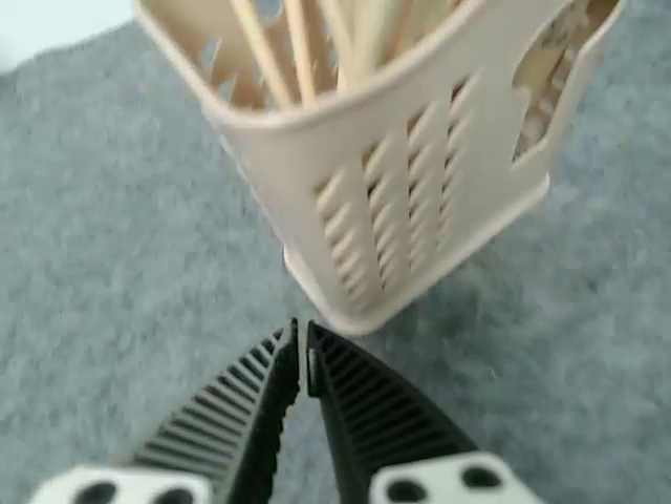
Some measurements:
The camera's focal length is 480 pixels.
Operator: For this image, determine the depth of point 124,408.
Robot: 225 millimetres.
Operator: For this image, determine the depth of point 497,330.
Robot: 204 millimetres.
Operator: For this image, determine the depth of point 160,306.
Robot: 238 millimetres.
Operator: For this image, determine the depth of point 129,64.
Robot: 291 millimetres.
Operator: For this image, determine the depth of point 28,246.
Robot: 256 millimetres.
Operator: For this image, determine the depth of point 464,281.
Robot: 211 millimetres.
